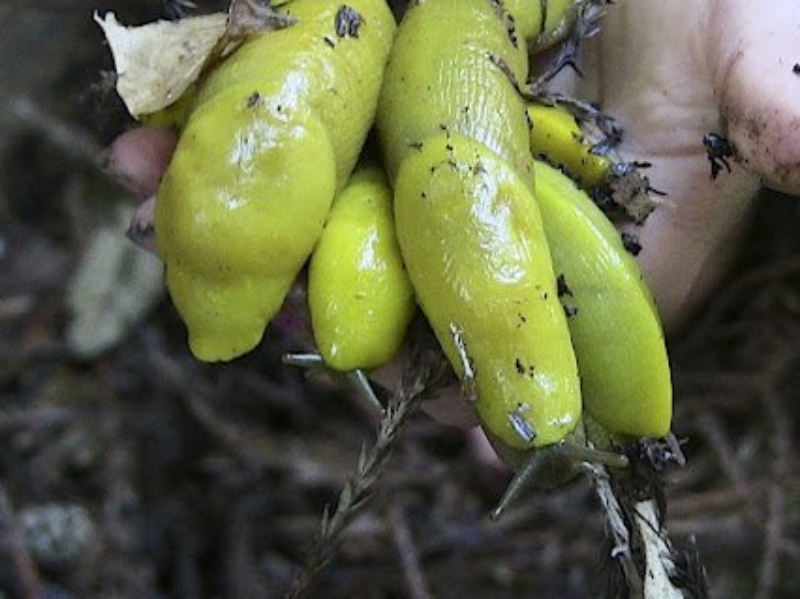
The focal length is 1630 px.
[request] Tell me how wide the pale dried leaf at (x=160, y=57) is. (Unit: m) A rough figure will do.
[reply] 0.02 meters.
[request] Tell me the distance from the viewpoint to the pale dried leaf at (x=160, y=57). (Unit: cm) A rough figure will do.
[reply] 33 centimeters.
